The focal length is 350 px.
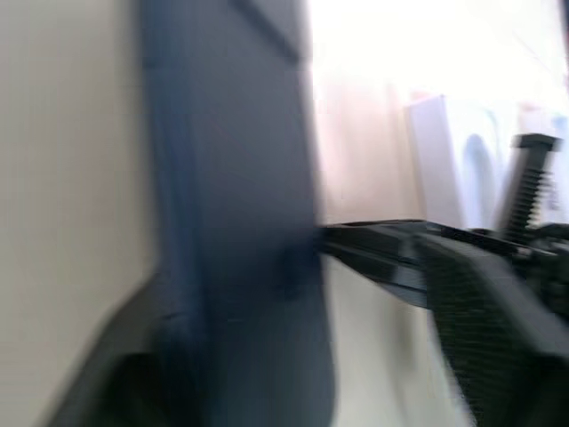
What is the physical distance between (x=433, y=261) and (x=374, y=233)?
1.68 inches

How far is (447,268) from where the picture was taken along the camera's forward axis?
7.9 centimetres

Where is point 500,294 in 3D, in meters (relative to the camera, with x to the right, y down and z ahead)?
(0.040, 0.015, 0.064)

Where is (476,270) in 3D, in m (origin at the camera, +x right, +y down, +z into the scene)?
(0.039, 0.011, 0.070)

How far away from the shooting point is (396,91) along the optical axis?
0.770ft

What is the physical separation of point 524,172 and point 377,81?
0.345ft

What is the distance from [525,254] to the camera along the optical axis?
0.138 meters

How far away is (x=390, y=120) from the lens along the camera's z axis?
22.6cm

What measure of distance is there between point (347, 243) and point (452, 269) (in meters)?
0.061

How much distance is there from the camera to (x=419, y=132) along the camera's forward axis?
23.3 cm

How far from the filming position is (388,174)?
217 millimetres

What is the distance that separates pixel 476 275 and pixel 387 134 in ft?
0.545

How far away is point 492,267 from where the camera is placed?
0.071 meters

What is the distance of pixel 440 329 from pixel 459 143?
17.6 cm

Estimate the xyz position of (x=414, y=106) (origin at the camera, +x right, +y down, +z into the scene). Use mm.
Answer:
(87, -73, 233)

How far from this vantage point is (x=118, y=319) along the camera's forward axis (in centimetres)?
6.6

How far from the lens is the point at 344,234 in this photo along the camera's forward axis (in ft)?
0.453
